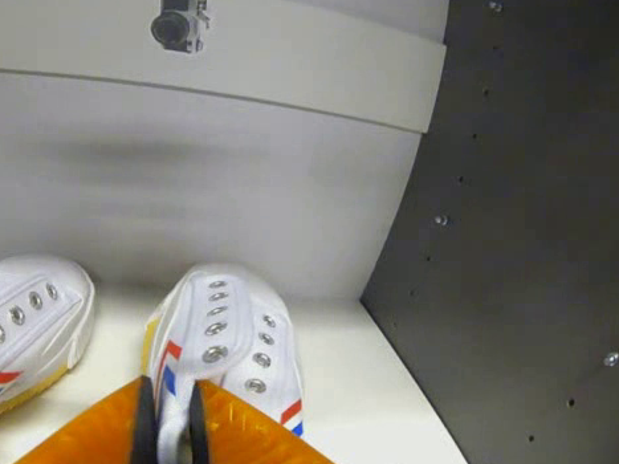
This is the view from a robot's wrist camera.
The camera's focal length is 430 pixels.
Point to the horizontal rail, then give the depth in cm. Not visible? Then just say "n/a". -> (58, 28), 19 cm
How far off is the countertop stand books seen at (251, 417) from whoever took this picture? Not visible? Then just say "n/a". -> n/a
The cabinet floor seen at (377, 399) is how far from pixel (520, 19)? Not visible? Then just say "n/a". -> about 26 cm
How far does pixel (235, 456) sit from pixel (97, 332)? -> about 17 cm
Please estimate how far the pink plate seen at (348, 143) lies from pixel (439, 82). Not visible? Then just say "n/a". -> n/a
